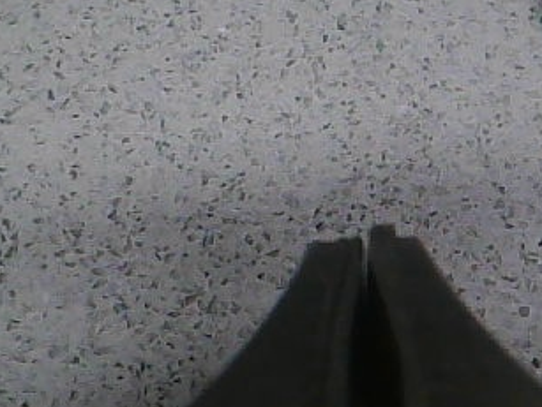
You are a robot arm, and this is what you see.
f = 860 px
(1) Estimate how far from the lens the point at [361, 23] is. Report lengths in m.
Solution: ~0.259 m
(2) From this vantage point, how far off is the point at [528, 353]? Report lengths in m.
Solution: ~0.232 m
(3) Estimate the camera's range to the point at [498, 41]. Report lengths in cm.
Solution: ~25.5 cm
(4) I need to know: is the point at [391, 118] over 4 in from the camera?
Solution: yes
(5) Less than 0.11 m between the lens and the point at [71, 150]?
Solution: no
